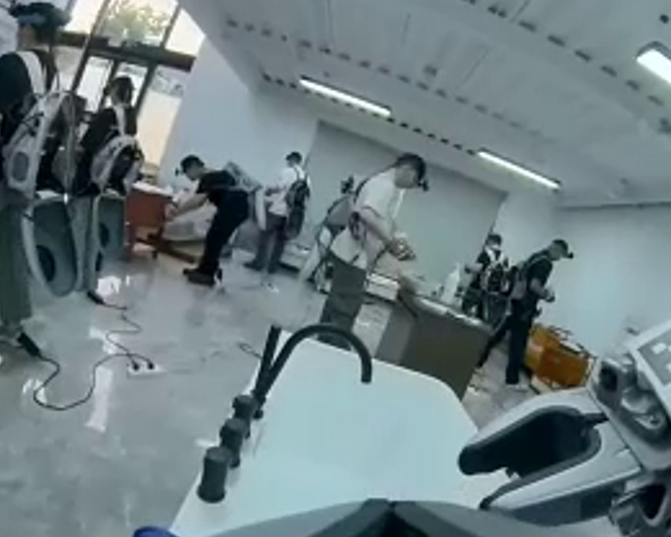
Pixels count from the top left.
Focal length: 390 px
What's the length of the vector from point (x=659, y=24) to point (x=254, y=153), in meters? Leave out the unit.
4.375

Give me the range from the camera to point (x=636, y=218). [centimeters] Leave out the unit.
403.0

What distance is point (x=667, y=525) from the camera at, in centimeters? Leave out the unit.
17.6

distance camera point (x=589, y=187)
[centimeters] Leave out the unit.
423.7

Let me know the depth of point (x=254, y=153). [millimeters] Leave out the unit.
4979

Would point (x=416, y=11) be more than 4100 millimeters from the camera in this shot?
no

